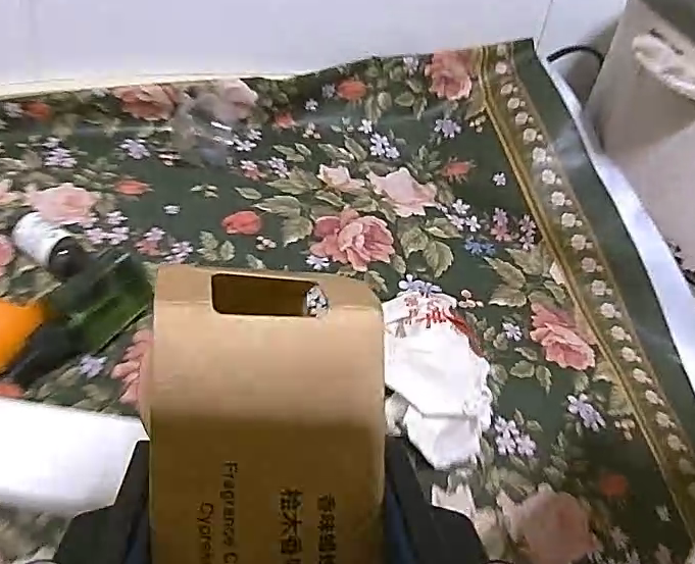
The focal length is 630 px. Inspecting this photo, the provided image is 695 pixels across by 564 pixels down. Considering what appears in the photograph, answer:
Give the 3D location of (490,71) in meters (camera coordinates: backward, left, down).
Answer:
(-0.485, -0.120, -0.171)

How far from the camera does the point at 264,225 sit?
42.3 cm

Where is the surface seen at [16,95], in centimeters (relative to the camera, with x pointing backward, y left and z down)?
(-42.3, 25.3, -14.9)

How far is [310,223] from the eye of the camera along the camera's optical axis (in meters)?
0.43

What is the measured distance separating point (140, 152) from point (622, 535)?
42.1 centimetres

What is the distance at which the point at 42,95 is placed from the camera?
16.92 inches

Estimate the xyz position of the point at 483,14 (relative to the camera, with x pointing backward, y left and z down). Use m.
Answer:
(-0.472, -0.115, -0.217)

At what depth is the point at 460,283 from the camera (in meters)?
0.41

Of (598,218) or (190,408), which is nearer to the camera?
(190,408)

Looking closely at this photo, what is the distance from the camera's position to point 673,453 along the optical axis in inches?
13.41

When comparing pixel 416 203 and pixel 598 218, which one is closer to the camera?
pixel 598 218

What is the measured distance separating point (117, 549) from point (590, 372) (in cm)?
34.9

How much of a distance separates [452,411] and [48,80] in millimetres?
364

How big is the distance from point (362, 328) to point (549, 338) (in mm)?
309

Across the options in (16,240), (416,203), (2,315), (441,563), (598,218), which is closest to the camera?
(441,563)

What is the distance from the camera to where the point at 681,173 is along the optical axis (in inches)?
14.48

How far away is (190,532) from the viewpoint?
0.09 m

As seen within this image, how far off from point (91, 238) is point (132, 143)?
4.42 inches

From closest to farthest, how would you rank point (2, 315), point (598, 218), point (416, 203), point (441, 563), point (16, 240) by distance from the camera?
point (441, 563)
point (2, 315)
point (16, 240)
point (598, 218)
point (416, 203)

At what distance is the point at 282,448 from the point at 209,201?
13.96 inches

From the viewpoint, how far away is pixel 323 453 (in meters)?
0.10

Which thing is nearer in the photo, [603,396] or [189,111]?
[603,396]

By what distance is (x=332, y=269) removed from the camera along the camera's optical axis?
40.2cm
